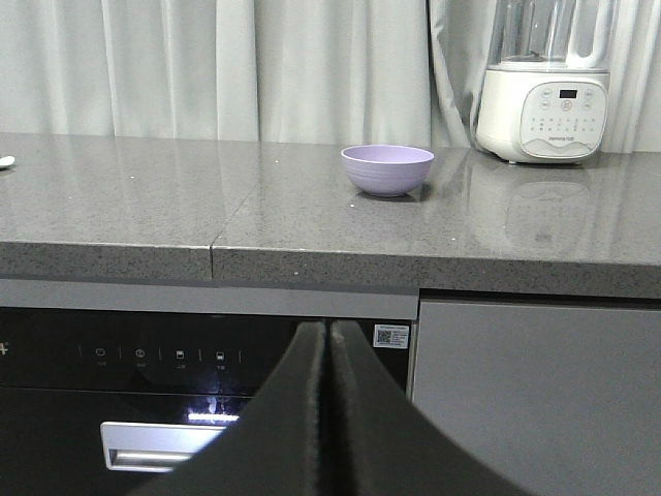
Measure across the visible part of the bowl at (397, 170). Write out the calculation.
Physical size ≈ 11.7 cm
Opposite edges: (345, 170), (429, 170)
Size in the image = 429 - 345 = 84 px
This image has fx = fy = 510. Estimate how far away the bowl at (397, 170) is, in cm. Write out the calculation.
Depth = focal length * physical size / size in the image = 510 * 11.7 / 84 = 71.0 cm
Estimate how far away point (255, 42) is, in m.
1.080
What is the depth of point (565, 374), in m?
0.593
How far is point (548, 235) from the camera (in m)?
0.602
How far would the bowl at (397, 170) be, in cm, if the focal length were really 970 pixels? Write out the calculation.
Depth = focal length * physical size / size in the image = 970 * 11.7 / 84 = 135.1 cm
